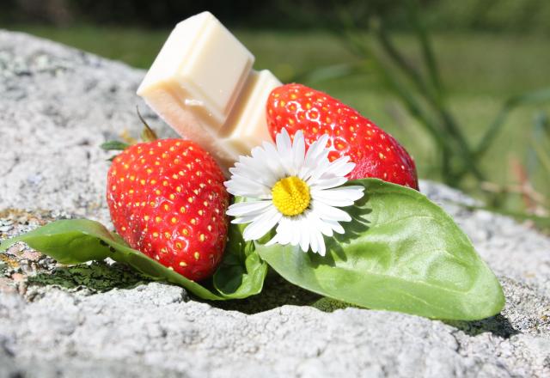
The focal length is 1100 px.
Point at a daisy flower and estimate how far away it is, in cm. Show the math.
Pixel: (291, 192)
Edge pixels: (226, 184), (362, 196)
Size in the image = sqrt((362 - 226)**2 + (196 - 184)**2) = 137 px
Actual size ~ 2.4 cm
Distance = focal length * actual size / size in the image = 1100 * 2.4 / 137 = 19.3 cm
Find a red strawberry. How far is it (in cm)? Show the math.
Pixel: (341, 132)
Edge pixels: (271, 93), (417, 179)
Size in the image = sqrt((417 - 271)**2 + (179 - 93)**2) = 169 px
Actual size ~ 3.2 cm
Distance = focal length * actual size / size in the image = 1100 * 3.2 / 169 = 20.8 cm
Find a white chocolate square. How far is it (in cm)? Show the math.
Pixel: (210, 89)
Edge pixels: (174, 29), (249, 151)
Size in the image = sqrt((249 - 174)**2 + (151 - 29)**2) = 143 px
Actual size ~ 2.8 cm
Distance = focal length * actual size / size in the image = 1100 * 2.8 / 143 = 21.5 cm
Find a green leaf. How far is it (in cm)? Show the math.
Pixel: (395, 259)
Edge pixels: (258, 244), (495, 277)
Size in the image = sqrt((495 - 258)**2 + (277 - 244)**2) = 239 px
Actual size ~ 4.2 cm
Distance = focal length * actual size / size in the image = 1100 * 4.2 / 239 = 19.3 cm
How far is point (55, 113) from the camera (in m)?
0.265
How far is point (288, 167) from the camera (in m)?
0.196
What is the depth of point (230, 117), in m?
0.215
